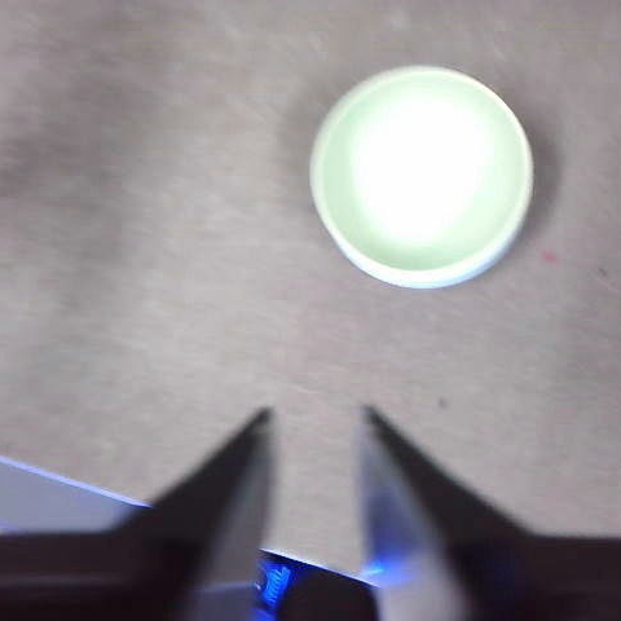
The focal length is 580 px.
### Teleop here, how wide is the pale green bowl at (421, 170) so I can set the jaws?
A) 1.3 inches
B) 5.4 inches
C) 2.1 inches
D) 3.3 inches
B

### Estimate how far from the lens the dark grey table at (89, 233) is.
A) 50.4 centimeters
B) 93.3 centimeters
A

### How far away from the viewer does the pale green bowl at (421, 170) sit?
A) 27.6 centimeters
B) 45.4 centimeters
B

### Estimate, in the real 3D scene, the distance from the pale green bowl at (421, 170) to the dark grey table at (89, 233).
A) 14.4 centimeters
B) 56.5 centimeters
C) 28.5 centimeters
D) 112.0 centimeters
C

